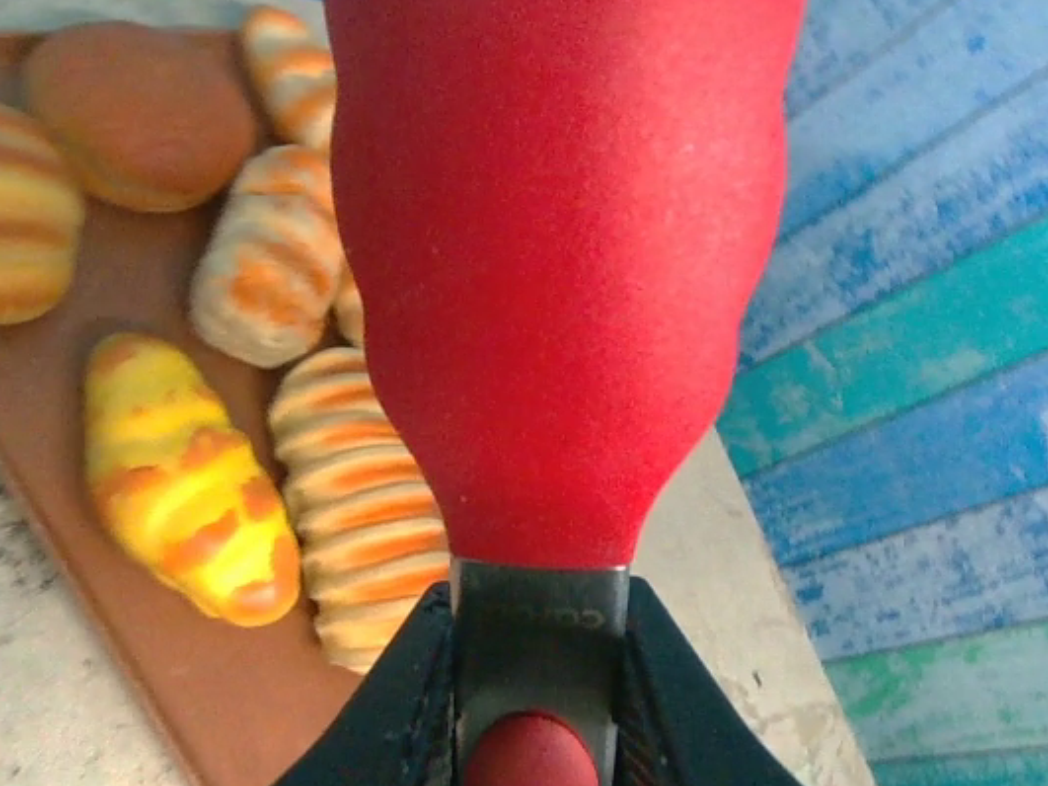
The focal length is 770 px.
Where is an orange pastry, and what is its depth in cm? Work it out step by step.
Position in the image: (182, 492)
Edge pixels: (98, 345), (257, 625)
Span in the image = sqrt((257 - 98)^2 + (625 - 345)^2) = 322 px
Real span ≈ 12.4 cm
Distance = focal length * real span / span in the image = 770 * 12.4 / 322 = 29.7 cm
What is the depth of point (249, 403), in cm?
34.7
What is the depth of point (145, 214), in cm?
35.6
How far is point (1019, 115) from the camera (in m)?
0.51
